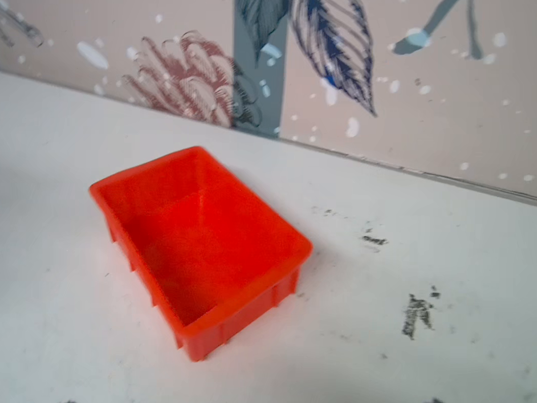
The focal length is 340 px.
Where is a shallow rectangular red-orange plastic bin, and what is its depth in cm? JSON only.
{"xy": [215, 252], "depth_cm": 36.2}
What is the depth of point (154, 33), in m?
0.556
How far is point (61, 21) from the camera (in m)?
0.607
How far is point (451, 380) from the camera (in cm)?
27.9
